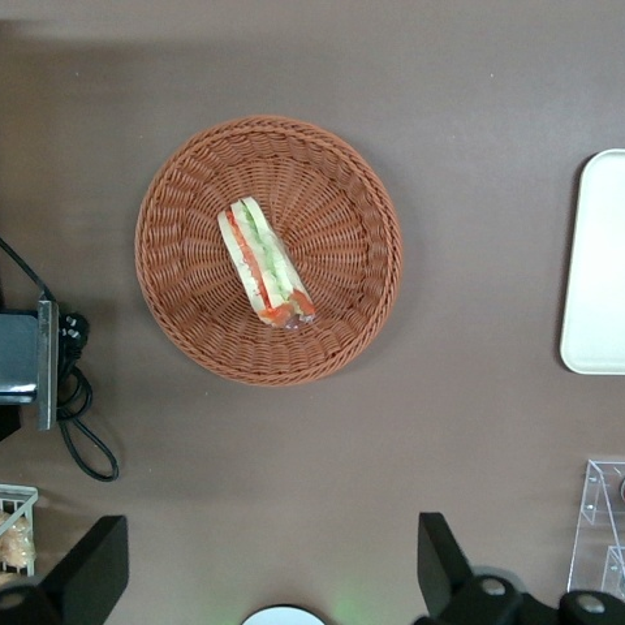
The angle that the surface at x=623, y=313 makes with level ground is 1°.
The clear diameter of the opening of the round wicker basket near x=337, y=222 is 273 mm.
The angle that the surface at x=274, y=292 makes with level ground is 36°.
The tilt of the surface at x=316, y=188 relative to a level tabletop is 2°.
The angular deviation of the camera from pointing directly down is 13°.
